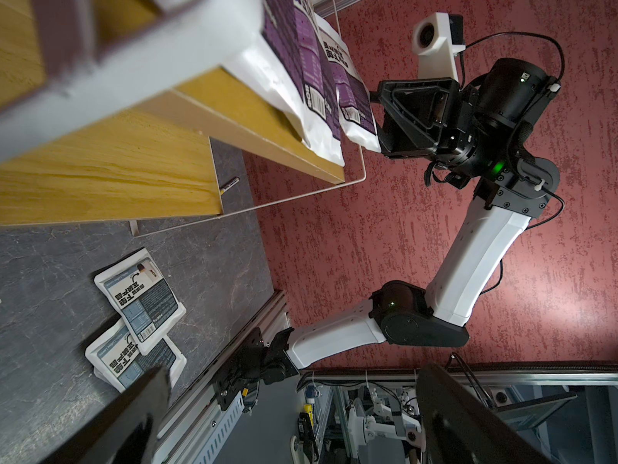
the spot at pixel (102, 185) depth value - 202mm
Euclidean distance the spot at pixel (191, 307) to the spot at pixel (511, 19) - 929mm
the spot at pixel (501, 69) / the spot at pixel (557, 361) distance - 777mm
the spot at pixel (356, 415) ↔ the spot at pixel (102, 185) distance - 1505mm
